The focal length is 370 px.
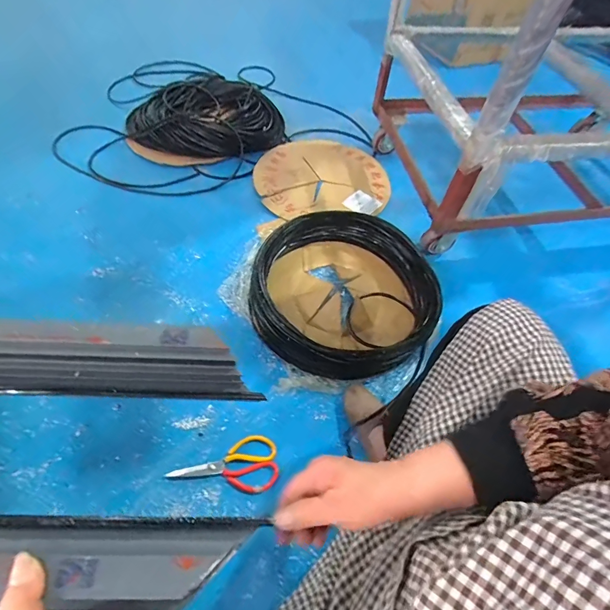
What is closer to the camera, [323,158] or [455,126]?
[455,126]

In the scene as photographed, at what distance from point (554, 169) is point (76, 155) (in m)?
1.565

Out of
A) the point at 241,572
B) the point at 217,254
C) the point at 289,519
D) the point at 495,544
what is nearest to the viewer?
the point at 495,544

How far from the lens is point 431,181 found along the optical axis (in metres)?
1.545

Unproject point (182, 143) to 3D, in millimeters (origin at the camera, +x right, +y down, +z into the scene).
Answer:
(-419, -553, 1257)

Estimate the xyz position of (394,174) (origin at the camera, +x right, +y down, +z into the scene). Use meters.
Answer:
(0.312, -0.454, 1.281)

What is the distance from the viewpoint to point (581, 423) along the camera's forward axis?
29.7cm

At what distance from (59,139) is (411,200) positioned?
132.6cm

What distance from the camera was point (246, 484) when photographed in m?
0.734

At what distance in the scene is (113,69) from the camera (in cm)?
156.2

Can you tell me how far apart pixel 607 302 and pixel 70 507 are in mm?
1545

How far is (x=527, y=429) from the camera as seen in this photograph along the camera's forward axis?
301 millimetres

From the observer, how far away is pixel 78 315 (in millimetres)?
899

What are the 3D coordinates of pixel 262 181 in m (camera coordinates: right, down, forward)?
(-0.140, -0.411, 1.222)

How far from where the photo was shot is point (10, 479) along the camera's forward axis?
2.334ft

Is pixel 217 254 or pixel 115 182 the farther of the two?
pixel 115 182

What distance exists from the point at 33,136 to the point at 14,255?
809mm

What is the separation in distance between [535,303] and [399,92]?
2.692 feet

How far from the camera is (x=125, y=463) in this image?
2.440 feet

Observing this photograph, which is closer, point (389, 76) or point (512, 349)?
point (512, 349)

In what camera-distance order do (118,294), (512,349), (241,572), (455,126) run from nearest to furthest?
(512,349) → (241,572) → (455,126) → (118,294)

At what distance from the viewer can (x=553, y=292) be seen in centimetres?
113.7

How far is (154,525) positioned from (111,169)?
4.153ft
